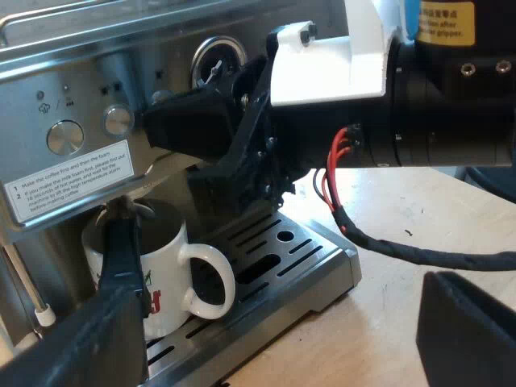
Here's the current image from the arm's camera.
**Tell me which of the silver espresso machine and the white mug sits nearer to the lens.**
The silver espresso machine.

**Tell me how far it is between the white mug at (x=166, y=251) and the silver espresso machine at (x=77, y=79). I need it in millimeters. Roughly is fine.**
About 161 millimeters.

